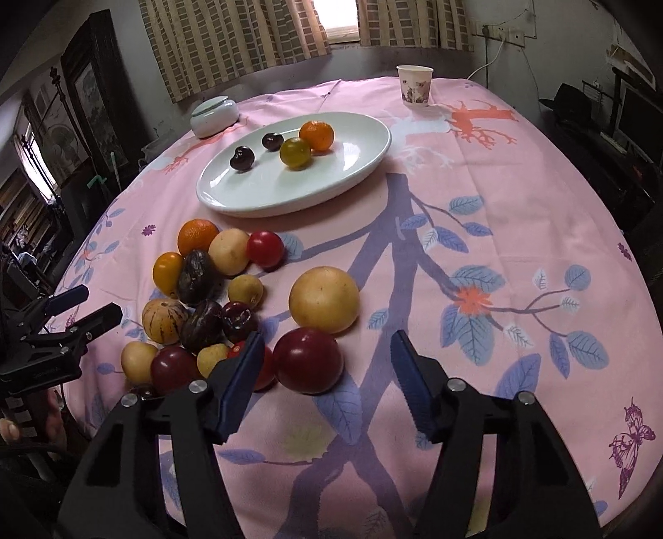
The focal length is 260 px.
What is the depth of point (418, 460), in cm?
10.2
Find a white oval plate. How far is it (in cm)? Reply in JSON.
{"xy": [365, 154], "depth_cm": 29.1}
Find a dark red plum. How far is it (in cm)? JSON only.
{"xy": [309, 360], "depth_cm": 12.5}
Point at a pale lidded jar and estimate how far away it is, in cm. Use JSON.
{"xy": [214, 111], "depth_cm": 50.6}
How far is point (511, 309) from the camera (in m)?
0.140
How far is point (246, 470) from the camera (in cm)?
10.4
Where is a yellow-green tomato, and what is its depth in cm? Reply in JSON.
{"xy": [295, 152], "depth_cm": 28.1}
